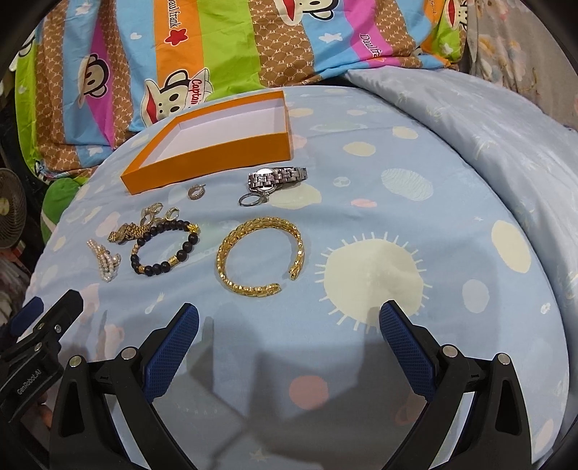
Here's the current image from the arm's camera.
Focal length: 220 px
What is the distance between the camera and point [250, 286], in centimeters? Maybe 13.2 centimeters.
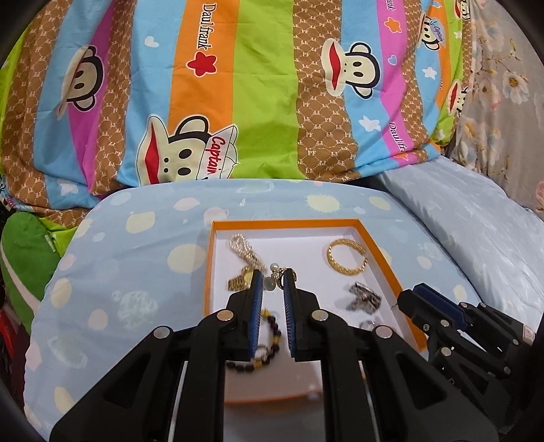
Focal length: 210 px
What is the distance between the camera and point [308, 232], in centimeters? Maybe 28.3 centimeters.
